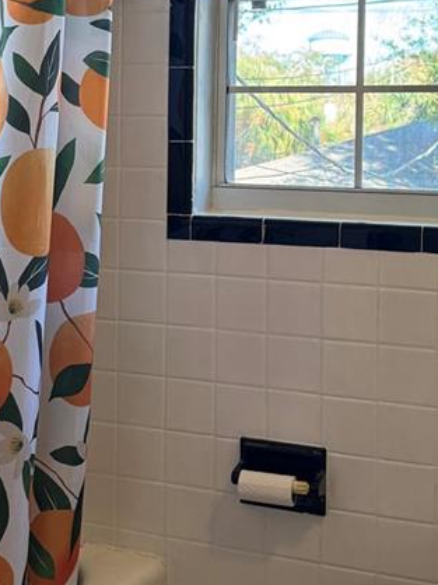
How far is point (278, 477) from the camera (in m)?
2.233
